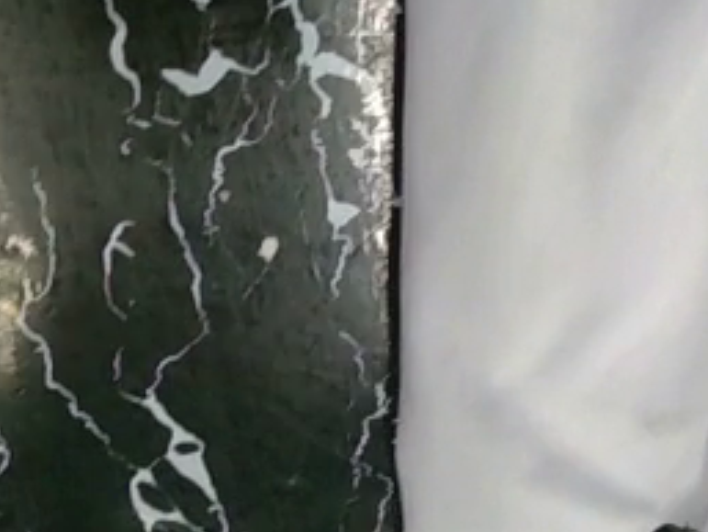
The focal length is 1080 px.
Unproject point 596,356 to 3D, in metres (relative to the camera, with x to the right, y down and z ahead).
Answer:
(0.071, 0.027, 0.314)

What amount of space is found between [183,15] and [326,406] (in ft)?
0.378

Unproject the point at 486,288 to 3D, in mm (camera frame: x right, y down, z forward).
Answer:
(37, 7, 300)

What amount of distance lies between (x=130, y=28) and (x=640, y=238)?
0.146 m

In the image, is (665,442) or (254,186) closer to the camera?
(254,186)

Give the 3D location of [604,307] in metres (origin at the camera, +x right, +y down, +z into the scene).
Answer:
(0.072, 0.012, 0.308)

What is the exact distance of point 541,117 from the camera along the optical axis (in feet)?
0.921

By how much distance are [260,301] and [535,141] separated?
0.083m

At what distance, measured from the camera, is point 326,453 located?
0.315m

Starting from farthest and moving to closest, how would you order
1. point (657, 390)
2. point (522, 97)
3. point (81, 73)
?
point (657, 390) > point (522, 97) > point (81, 73)

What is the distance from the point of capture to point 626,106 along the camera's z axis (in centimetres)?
28.3

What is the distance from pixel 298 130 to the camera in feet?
0.893

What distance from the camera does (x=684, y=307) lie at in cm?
31.0

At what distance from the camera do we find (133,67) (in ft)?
0.850

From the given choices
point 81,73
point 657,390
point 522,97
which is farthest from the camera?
point 657,390

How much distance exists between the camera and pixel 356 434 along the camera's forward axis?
314mm

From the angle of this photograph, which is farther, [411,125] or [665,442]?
[665,442]

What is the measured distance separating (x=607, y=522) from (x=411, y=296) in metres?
0.099

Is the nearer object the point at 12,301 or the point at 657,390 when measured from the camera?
the point at 12,301

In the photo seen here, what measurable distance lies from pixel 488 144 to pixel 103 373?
4.71 inches

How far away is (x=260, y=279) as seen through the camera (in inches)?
11.31

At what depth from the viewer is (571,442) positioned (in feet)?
1.054

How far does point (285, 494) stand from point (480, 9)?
0.149 m
